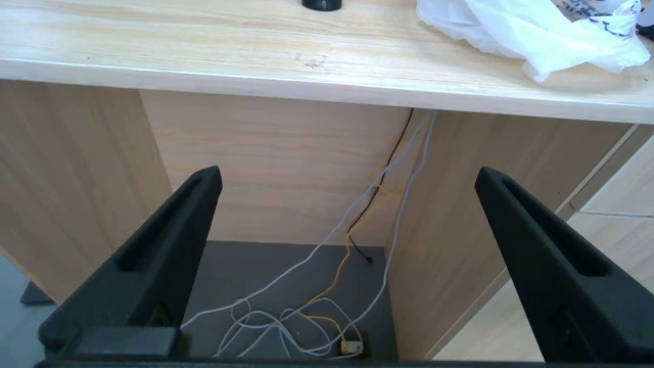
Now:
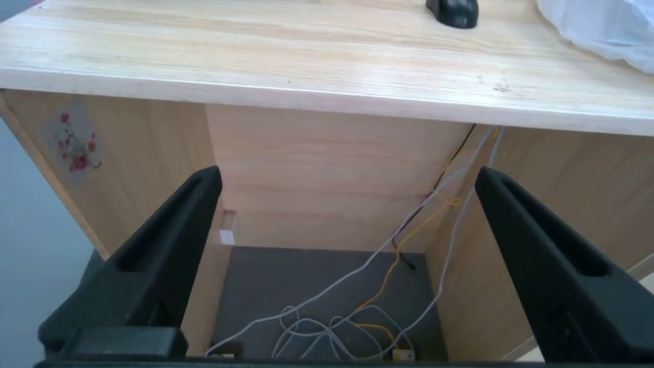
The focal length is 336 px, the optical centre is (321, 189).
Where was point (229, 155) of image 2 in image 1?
[172, 148]
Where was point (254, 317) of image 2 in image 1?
[205, 309]
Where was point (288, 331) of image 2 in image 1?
[238, 323]
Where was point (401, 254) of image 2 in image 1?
[352, 247]
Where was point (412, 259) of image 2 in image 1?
[366, 252]
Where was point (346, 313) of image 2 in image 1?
[298, 305]
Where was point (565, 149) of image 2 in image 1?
[477, 136]
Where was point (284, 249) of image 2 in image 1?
[240, 243]
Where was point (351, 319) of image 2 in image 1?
[302, 311]
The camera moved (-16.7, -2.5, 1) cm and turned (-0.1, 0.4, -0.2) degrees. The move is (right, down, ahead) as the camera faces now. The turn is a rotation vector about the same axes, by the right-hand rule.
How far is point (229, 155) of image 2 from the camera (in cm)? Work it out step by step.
Same point in image 1: (172, 148)
Lens distortion: small
Without the rotation = (172, 148) rotated by (0.1, -0.4, 0.2) degrees = (169, 147)
Disparity in x = 169 − 229 = -60 px
Pixels from centre = 169 − 321 = -152 px
Depth = (focal length × move right − pixels from centre × move ahead) / disparity = (336 × (-16.7) − (-152) × 1) / (-60) = (-5611.2 − (-152)) / (-60) = -5459.2 / (-60) = 91.0 cm
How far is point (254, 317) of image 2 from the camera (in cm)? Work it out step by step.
Same point in image 1: (205, 309)
Lens distortion: small
Without the rotation = (205, 309) rotated by (0.1, -0.4, 0.2) degrees = (202, 308)
Disparity in x = 202 − 254 = -52 px
Pixels from centre = 202 − 321 = -119 px
Depth = (focal length × move right − pixels from centre × move ahead) / disparity = (336 × (-16.7) − (-119) × 1) / (-52) = (-5611.2 − (-119)) / (-52) = -5492.2 / (-52) = 105.6 cm
